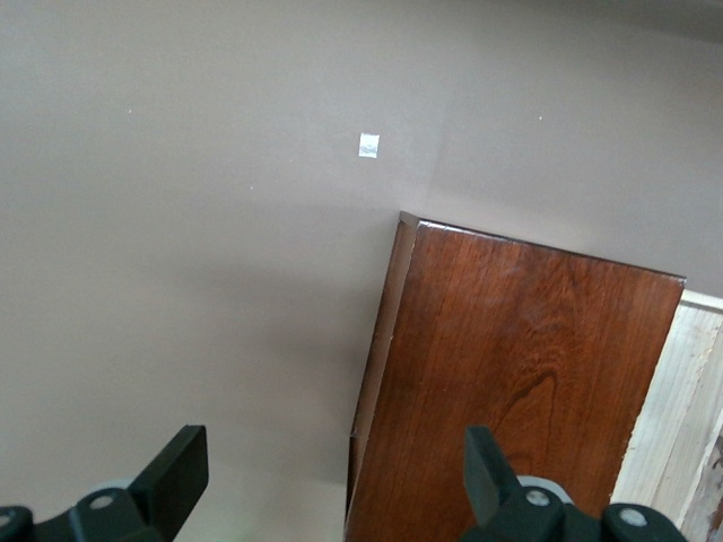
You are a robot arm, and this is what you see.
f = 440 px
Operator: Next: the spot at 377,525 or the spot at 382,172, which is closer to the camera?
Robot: The spot at 377,525.
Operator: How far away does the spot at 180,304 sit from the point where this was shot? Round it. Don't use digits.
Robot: Sixty-one centimetres.
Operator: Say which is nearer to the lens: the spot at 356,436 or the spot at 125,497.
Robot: The spot at 125,497.
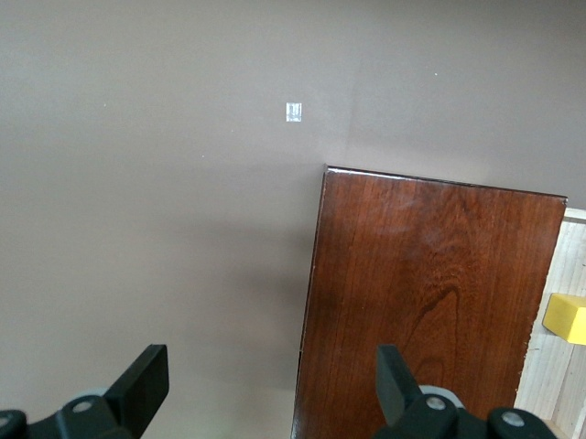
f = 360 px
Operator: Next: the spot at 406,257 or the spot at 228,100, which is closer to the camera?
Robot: The spot at 406,257.
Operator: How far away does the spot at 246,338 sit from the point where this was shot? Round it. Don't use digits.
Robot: Sixty-five centimetres.
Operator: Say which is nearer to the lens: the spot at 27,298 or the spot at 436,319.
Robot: The spot at 436,319.
